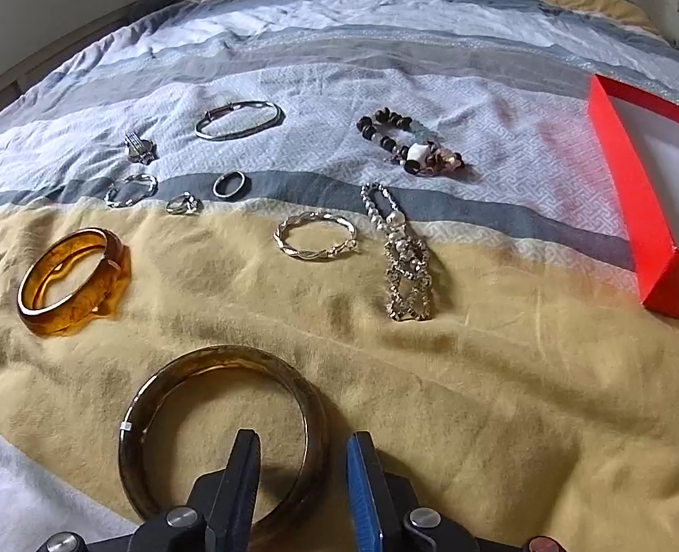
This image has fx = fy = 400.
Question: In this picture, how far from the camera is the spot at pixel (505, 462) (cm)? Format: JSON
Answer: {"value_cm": 11.2}

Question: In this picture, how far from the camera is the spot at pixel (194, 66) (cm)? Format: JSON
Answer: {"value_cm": 45.7}

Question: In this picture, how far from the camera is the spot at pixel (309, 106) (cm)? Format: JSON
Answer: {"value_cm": 29.7}

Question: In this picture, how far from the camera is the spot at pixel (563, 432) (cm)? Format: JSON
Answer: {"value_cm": 11.9}

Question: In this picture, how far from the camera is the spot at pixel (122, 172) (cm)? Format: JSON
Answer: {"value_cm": 27.6}

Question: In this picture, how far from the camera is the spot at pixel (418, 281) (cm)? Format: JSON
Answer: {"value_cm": 16.8}

